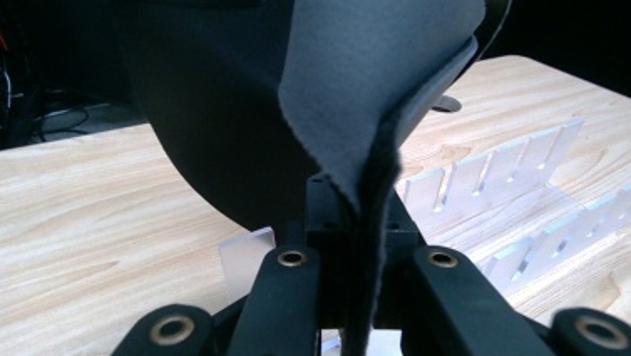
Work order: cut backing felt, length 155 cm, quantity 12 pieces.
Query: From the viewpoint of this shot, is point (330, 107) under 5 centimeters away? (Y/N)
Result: N.
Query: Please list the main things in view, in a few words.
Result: Black gripper, dark flexible sheet, clear slotted rack, wood-grain table
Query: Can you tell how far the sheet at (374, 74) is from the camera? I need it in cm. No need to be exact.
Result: 7 centimeters.
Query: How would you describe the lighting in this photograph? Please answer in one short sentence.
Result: The tabletop is brightly lit, while the background is very dark.
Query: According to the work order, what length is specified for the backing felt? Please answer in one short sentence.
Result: The specified length is 155 cm.
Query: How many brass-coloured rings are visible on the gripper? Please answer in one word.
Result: Four
